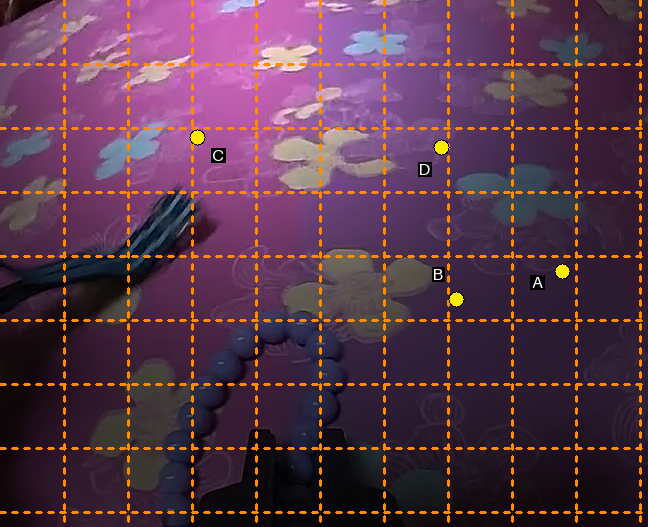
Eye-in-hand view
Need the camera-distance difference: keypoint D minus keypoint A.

2.0 in.

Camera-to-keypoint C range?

9.6 in.

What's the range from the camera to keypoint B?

6.1 in.

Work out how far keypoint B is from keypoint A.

1.5 in.

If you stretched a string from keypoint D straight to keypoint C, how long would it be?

4.6 in.

